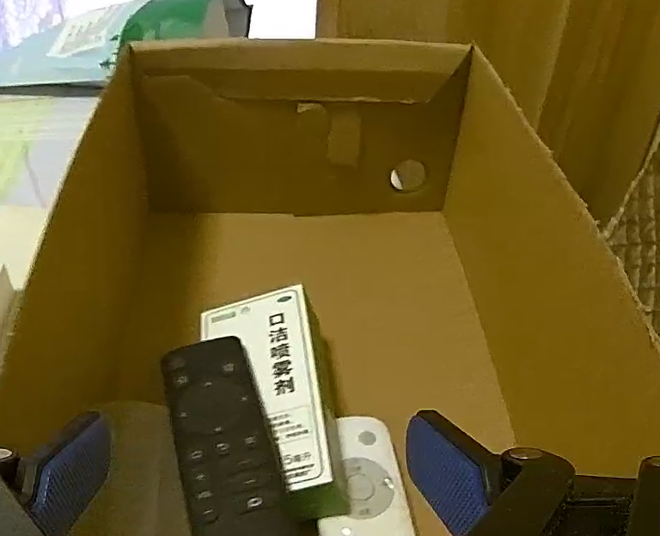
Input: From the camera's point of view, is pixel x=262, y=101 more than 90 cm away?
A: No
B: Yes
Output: A
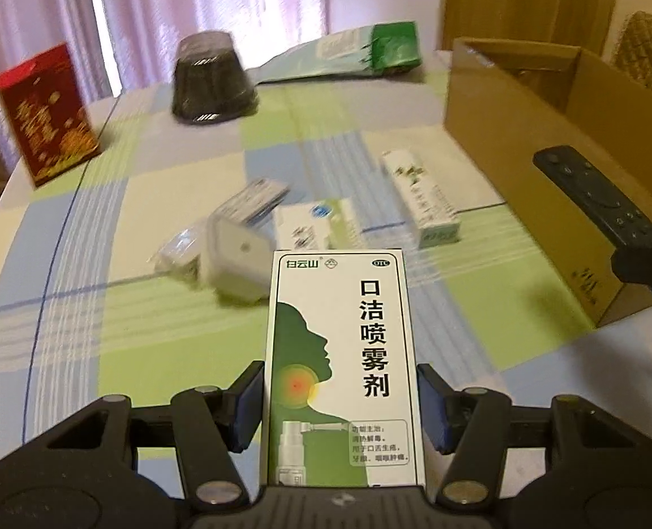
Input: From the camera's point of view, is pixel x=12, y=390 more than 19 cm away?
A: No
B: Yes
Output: B
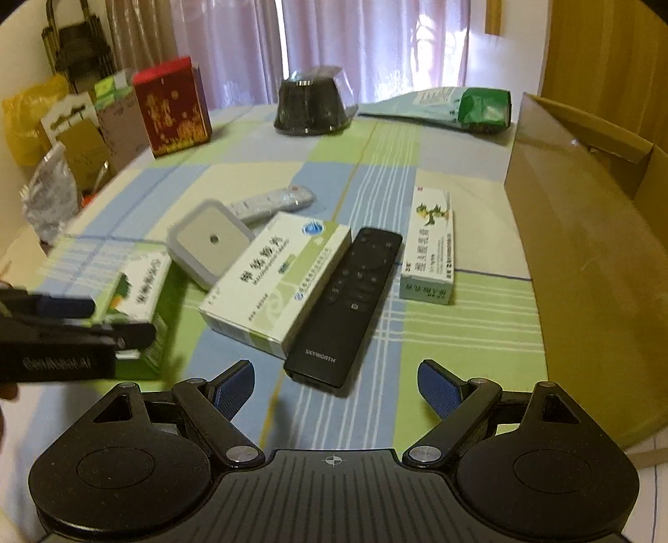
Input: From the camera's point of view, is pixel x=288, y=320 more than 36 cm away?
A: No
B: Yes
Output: A
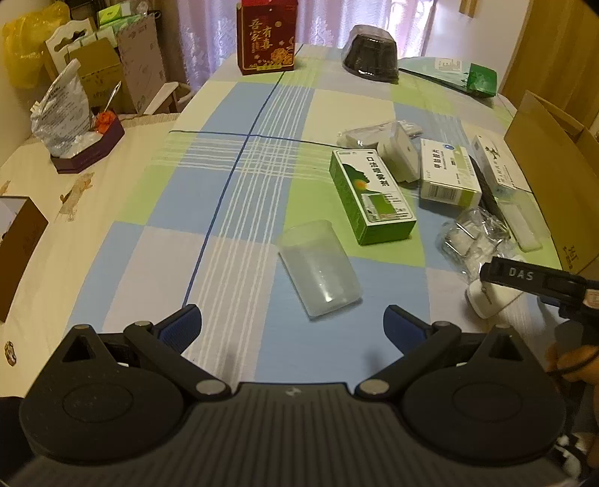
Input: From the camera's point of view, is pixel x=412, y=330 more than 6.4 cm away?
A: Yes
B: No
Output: A
